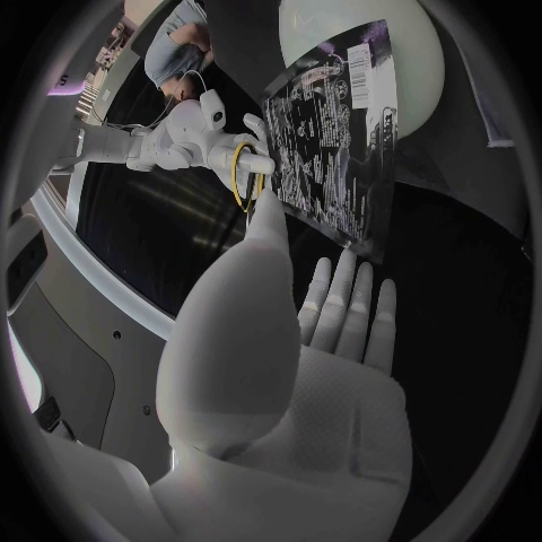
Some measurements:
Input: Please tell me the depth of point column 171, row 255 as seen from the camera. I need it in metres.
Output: Around 1.18 m.
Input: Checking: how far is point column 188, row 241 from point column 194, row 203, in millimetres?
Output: Best guess: 264 mm.
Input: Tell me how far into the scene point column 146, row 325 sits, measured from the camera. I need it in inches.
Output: 46 in or so.
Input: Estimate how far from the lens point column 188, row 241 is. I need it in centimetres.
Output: I'd say 116 cm.
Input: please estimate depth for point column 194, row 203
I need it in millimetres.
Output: 1050 mm or so.
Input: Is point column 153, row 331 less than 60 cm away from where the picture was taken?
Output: No
